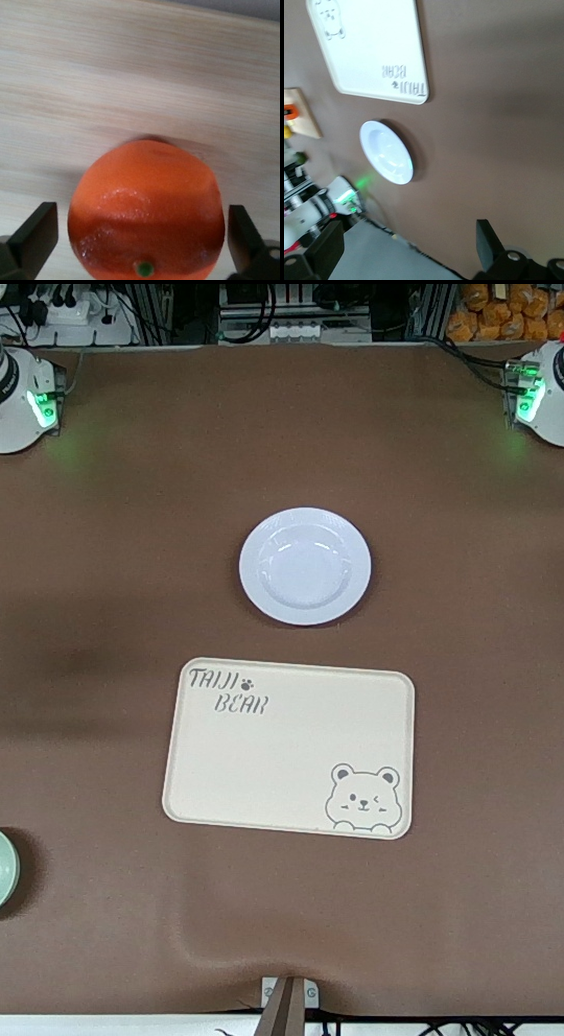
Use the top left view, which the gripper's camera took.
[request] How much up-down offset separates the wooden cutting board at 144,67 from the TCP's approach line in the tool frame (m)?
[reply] up by 0.084 m
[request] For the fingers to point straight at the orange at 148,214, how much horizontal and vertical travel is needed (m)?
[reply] right by 0.005 m, up by 0.024 m
